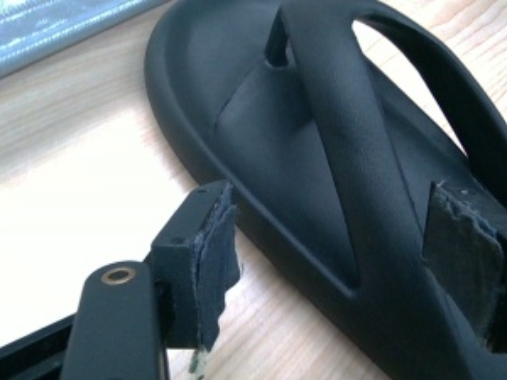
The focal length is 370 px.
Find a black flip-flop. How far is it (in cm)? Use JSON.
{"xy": [284, 117], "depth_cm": 17.3}
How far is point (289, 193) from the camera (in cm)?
15.3
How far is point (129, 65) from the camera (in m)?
0.183
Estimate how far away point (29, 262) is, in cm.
13.7
